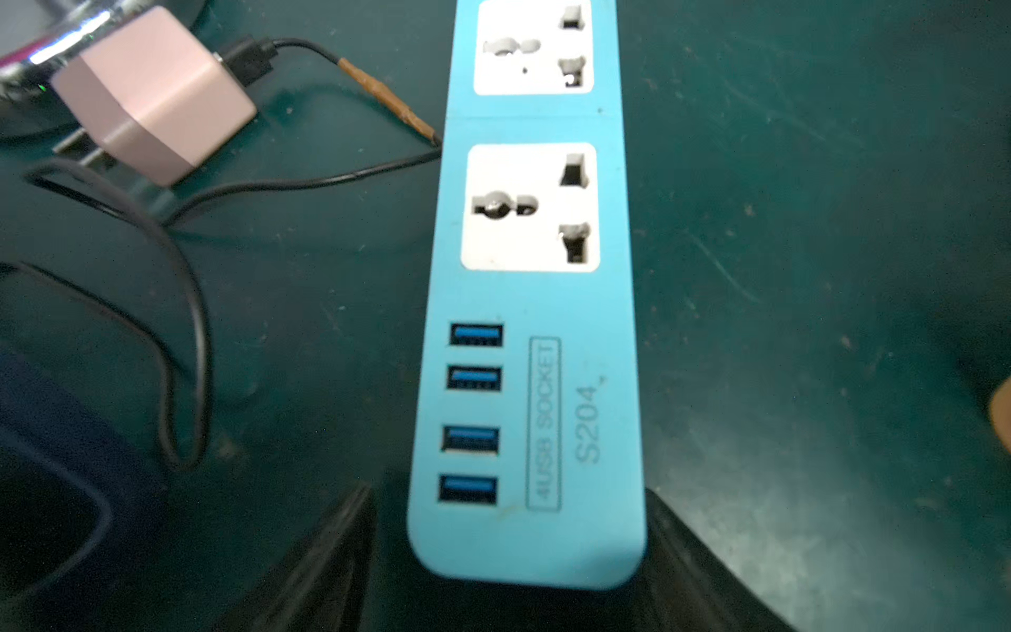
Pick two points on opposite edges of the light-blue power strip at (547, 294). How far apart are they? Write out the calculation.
Physical size ≈ 4.6 cm
Opposite edges: (428, 294), (633, 294)
Size in pixels = 633 − 428 = 205 px
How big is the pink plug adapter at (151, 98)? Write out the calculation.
Physical size ≈ 4.7 cm
Opposite edges: (98, 145), (207, 49)
Size in pixels = √((207 − 98)² + (145 − 49)²) = 145 px
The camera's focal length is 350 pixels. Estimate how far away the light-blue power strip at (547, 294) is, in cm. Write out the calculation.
Depth = focal length × physical size ÷ size in pixels = 350 × 4.6 ÷ 205 = 7.9 cm
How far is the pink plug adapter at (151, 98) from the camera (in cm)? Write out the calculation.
Depth = focal length × physical size ÷ size in pixels = 350 × 4.7 ÷ 145 = 11.3 cm
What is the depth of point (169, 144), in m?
0.126
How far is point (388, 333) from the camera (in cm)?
11.1
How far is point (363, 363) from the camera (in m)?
0.109
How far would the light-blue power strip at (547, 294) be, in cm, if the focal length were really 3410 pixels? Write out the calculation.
Depth = focal length × physical size ÷ size in pixels = 3410 × 4.6 ÷ 205 = 76.5 cm
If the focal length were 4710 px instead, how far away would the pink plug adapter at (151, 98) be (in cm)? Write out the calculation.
Depth = focal length × physical size ÷ size in pixels = 4710 × 4.7 ÷ 145 = 152.7 cm
